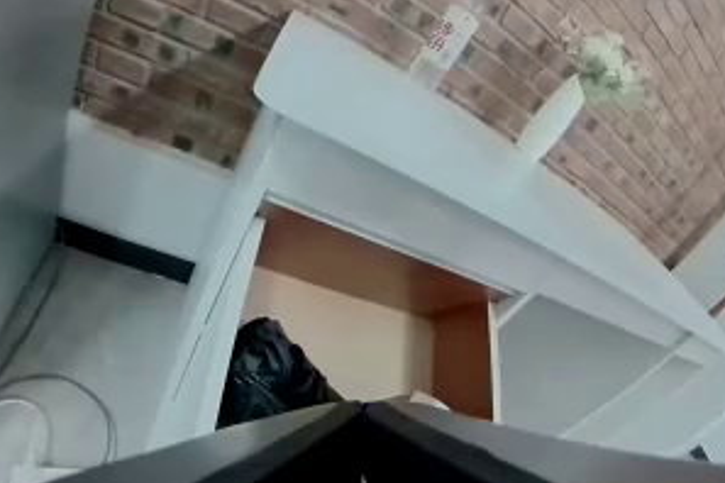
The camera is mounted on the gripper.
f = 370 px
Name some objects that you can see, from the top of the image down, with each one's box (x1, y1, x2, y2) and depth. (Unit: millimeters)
1. white flower vase: [515, 76, 586, 163]; 687 mm
2. black plastic bag: [220, 317, 342, 427]; 259 mm

